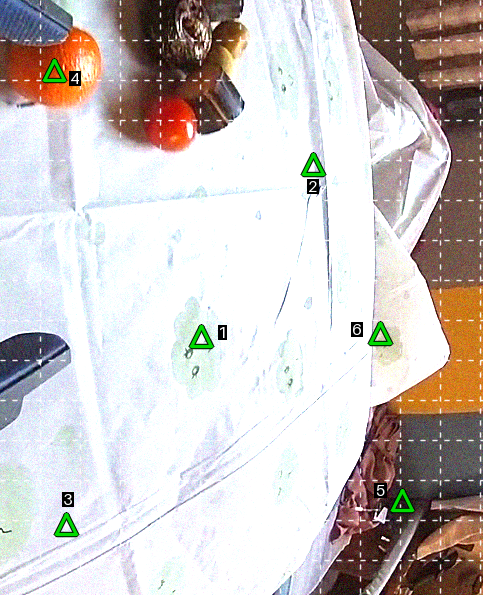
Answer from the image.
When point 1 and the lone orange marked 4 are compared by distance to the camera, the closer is the lone orange marked 4.
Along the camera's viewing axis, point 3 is 19.5 centimetres out.
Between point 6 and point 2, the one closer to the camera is point 2.
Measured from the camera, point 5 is 126.9 centimetres away.
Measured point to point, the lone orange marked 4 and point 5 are 150.7 centimetres apart.
